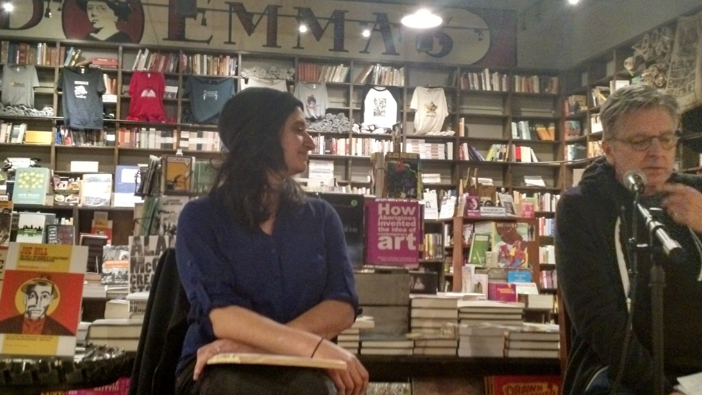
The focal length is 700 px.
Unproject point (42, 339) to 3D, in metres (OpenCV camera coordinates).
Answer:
(-0.68, 0.31, 1.55)

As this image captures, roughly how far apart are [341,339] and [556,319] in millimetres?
4058

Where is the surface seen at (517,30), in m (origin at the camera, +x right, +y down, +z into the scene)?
(2.01, -2.02, 8.43)

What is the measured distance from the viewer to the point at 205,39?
762 cm

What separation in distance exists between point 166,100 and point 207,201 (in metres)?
5.96

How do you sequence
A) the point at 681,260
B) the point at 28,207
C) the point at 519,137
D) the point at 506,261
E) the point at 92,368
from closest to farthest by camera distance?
the point at 681,260 < the point at 92,368 < the point at 506,261 < the point at 28,207 < the point at 519,137

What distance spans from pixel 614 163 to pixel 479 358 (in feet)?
3.00

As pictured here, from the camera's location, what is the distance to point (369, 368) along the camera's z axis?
244 centimetres

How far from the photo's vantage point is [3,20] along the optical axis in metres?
7.28

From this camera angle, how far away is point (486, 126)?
819 cm

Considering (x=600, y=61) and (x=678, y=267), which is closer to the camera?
(x=678, y=267)

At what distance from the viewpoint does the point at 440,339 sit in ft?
7.85

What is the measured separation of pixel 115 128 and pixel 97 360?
239 inches

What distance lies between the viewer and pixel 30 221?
6.37 meters

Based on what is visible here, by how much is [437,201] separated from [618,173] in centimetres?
591

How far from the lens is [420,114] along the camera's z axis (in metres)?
7.62

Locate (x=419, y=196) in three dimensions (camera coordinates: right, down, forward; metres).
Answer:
(0.27, -0.01, 2.71)

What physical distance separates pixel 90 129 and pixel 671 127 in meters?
6.42

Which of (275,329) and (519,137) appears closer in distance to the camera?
(275,329)

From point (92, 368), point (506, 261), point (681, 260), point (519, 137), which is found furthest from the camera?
point (519, 137)

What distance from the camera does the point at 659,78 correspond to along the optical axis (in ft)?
19.8

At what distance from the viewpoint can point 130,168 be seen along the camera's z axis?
704 cm

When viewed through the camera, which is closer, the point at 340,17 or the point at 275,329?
the point at 275,329
